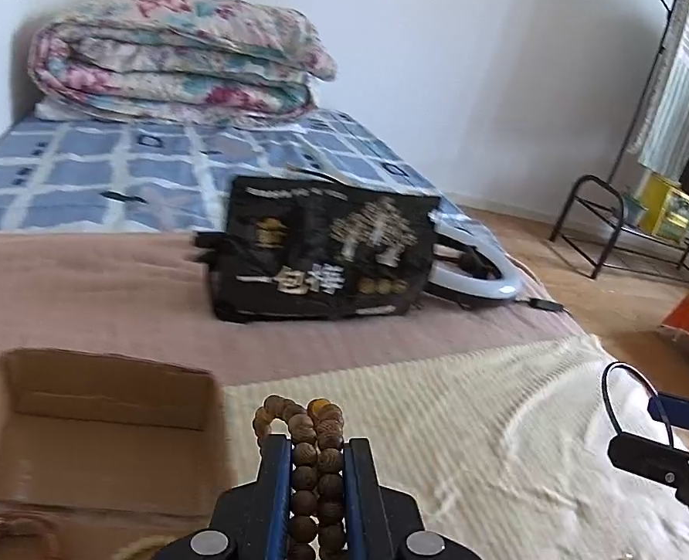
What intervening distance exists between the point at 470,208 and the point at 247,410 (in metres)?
1.944

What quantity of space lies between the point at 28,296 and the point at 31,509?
9.84 inches

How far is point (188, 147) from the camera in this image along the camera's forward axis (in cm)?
92.5

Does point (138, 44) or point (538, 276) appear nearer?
point (138, 44)

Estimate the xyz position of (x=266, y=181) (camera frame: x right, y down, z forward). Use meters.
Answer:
(-0.069, -0.091, 0.424)

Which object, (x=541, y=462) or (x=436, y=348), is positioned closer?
(x=541, y=462)

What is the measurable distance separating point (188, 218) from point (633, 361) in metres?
1.445

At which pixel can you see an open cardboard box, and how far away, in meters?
(104, 431), 0.301 meters

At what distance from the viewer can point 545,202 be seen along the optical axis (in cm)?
228.5

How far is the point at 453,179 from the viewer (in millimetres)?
2041

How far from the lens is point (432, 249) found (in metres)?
0.526

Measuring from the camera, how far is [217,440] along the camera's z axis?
11.20 inches

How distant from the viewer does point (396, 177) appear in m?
1.128

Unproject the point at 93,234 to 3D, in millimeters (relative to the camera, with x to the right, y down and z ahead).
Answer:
(-306, -62, 528)

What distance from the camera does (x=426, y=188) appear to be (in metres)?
1.108

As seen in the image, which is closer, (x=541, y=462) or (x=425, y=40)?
(x=541, y=462)

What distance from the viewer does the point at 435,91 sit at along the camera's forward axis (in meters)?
1.771

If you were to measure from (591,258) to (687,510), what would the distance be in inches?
72.87

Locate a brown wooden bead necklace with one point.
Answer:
(313, 508)
